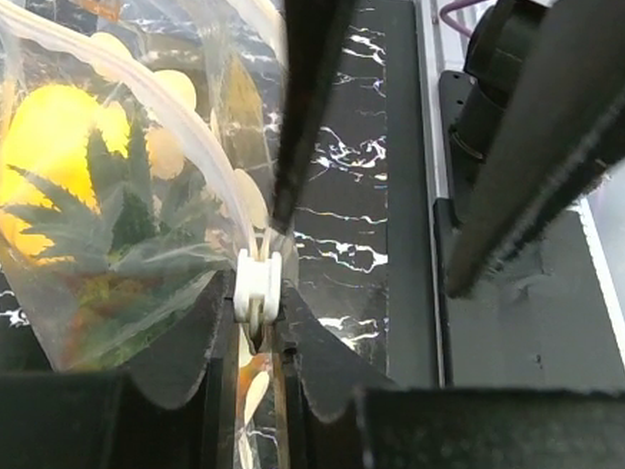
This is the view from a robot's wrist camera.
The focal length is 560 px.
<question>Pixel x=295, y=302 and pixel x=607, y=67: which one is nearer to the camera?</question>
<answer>Pixel x=607, y=67</answer>
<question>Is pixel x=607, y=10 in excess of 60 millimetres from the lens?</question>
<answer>Yes</answer>
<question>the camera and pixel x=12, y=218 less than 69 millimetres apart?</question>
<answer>No</answer>
